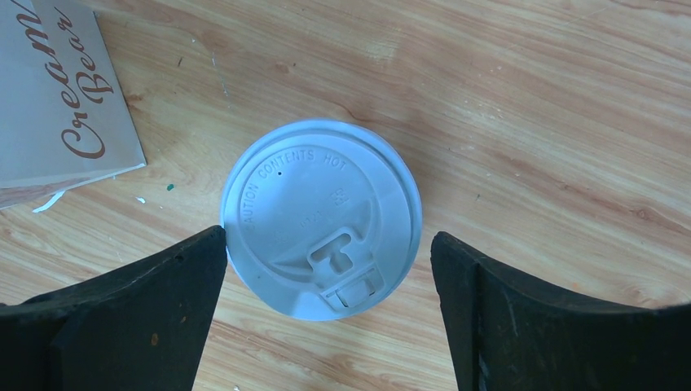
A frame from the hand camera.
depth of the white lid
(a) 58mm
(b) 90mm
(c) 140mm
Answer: c
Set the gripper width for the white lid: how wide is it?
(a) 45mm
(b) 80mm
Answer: b
